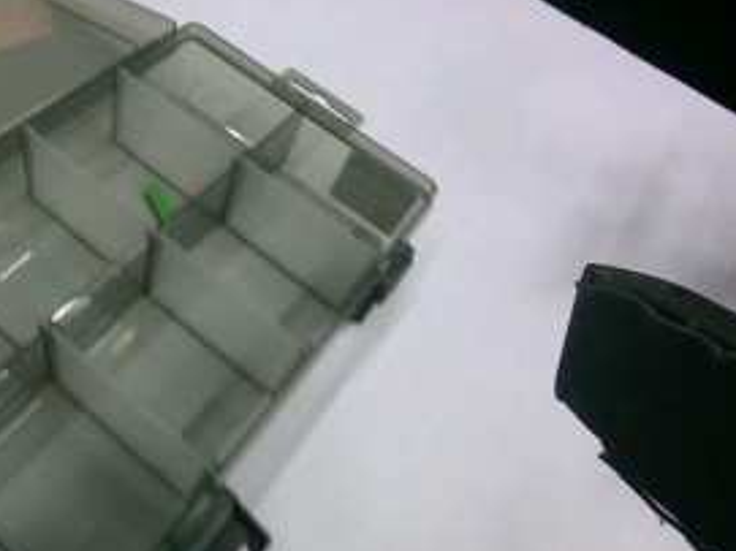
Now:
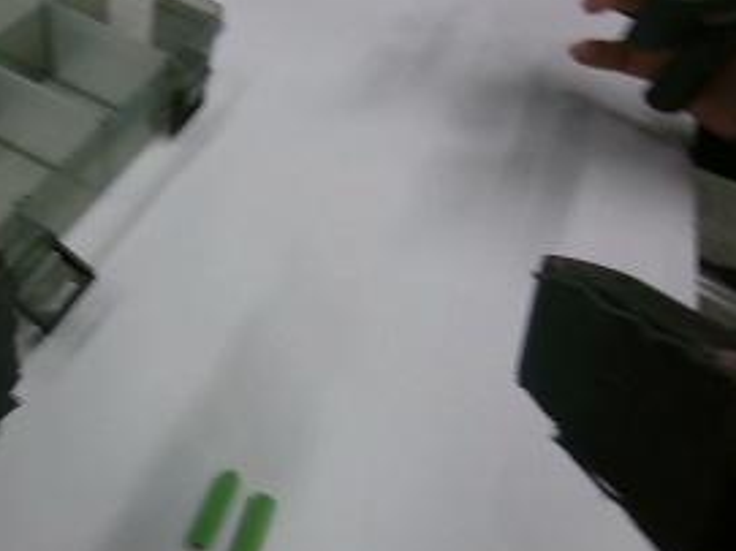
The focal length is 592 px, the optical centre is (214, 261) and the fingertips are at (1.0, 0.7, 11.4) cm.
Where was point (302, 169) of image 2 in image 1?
[494, 376]
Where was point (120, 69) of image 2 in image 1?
[312, 244]
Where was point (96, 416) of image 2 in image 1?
out of view
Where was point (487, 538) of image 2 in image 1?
out of view
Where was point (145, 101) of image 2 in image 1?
[348, 303]
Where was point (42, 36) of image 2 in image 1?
[226, 190]
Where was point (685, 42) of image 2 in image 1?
out of view
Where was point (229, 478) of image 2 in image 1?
out of view
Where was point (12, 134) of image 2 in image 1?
[177, 303]
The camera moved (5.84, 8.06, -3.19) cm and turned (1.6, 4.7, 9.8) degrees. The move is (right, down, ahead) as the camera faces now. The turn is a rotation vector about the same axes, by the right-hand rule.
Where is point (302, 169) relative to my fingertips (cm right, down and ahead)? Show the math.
Same point in image 1: (494, 376)
Lens distortion: small
With the camera's turn undone = (494, 376) rotated by (-1.6, -4.7, -9.8) degrees = (454, 345)
Disparity in y = 345 - 169 = 176 px
Pixels from centre = 345 - 261 = 84 px
Depth = (focal length · move down - pixels from centre · move ahead) / disparity = (592 · 8.06 - 84 · (-3.19)) / 176 = (4771.52 - (-267.96)) / 176 = 5039.48 / 176 = 28.6 cm
Right of the camera = (x - centre x) · depth / focal length = (302 - 214) · 28.6 / 592 = 4.3 cm
Down from the camera = (y - centre y) · depth / focal length = (169 - 261) · 28.6 / 592 = -4.4 cm
Offset = (right, down, depth) - fingertips = (4.3, -4.4, 28.6) - (1.0, 0.7, 11.4) = (3.3, -5.1, 17.2) cm
Would closing now pinch that exact spot? no
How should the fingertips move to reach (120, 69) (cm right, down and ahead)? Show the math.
Same point in image 1: (312, 244)
Lens distortion: small
With the camera's turn undone = (312, 244) rotated by (-1.6, -4.7, -9.8) degrees = (260, 248)
Disparity in y = 248 - 69 = 179 px
Pixels from centre = 248 - 261 = -13 px
Depth = (focal length · move down - pixels from centre · move ahead) / disparity = (592 · 8.06 - (-13) · (-3.19)) / 179 = (4771.52 - 41.47) / 179 = 4730.05 / 179 = 26.4 cm
Right of the camera = (x - centre x) · depth / focal length = (120 - 214) · 26.4 / 592 = -4.2 cm
Down from the camera = (y - centre y) · depth / focal length = (69 - 261) · 26.4 / 592 = -8.6 cm
Offset = (right, down, depth) - fingertips = (-4.2, -8.6, 26.4) - (1.0, 0.7, 11.4) = (-5.2, -9.3, 15.0) cm
Would closing now pinch that exact spot? no
